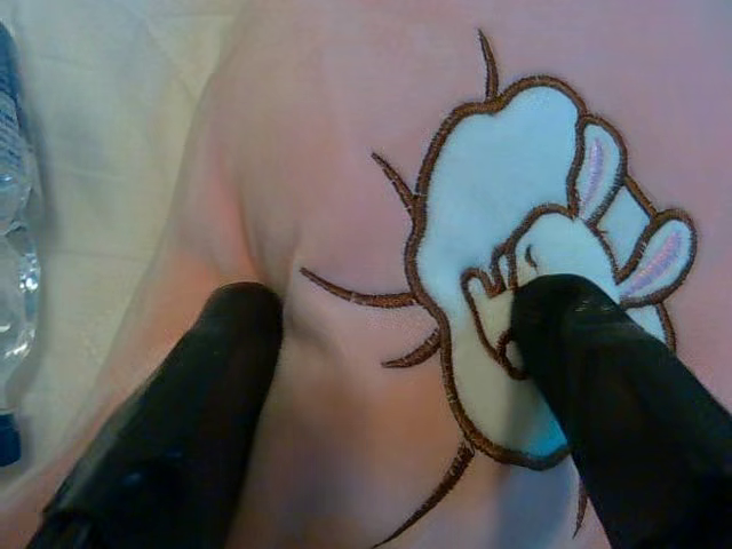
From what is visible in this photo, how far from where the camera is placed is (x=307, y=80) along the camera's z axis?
0.094 meters

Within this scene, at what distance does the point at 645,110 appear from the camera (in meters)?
0.105

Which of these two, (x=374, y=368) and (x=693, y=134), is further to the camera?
(x=693, y=134)

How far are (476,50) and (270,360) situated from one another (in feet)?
0.248

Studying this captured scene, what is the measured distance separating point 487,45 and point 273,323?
72 mm

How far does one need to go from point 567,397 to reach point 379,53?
0.245 feet

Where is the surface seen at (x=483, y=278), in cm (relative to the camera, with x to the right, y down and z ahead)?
(2.3, 0.0, 9.5)

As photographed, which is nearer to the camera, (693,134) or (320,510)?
(320,510)

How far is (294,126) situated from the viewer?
0.094 meters

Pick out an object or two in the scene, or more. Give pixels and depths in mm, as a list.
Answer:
- rabbit [536, 240]: 99 mm

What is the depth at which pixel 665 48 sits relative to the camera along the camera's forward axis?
106mm

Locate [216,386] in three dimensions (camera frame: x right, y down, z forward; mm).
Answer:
(-22, 16, 68)

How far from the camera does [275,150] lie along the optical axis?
0.095m

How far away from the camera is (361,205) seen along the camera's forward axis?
9.1 centimetres

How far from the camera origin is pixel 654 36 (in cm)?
10.5

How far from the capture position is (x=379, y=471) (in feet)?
0.280

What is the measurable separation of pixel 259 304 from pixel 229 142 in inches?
1.43
